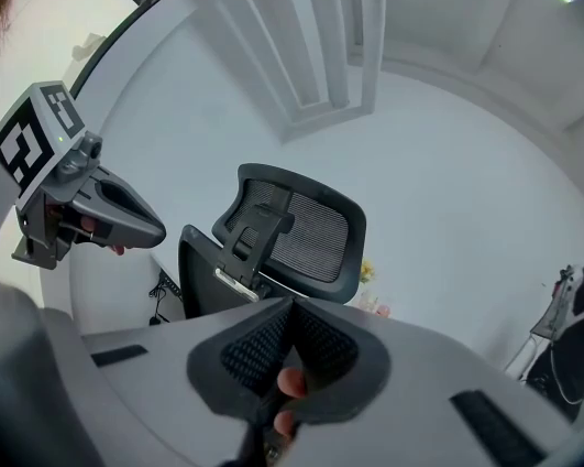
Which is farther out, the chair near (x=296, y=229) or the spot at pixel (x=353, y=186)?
The spot at pixel (x=353, y=186) is more distant.
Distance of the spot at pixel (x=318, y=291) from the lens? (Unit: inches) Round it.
I'd say 10 inches.
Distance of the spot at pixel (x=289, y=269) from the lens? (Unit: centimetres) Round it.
Estimated at 27 centimetres.
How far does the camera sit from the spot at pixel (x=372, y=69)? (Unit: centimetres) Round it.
Around 50 centimetres.
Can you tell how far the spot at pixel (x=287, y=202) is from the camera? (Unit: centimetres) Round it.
The depth is 26 centimetres.
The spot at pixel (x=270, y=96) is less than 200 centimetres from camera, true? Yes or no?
Yes
